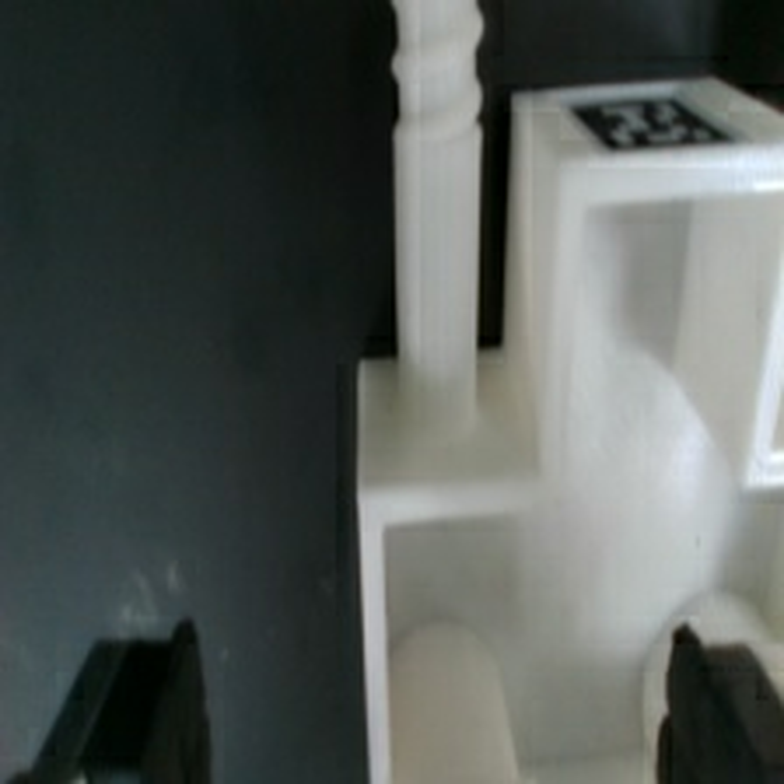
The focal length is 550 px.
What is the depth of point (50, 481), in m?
0.121
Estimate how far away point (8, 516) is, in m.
0.123
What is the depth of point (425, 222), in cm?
8.9
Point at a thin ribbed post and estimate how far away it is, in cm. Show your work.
Pixel: (432, 176)
Endpoints: (397, 201), (477, 201)
Size in pixels = 477 - 397 = 80 px
Real size ≈ 1.3 cm
Distance = focal length · real size / size in pixels = 550 · 1.3 / 80 = 8.9 cm
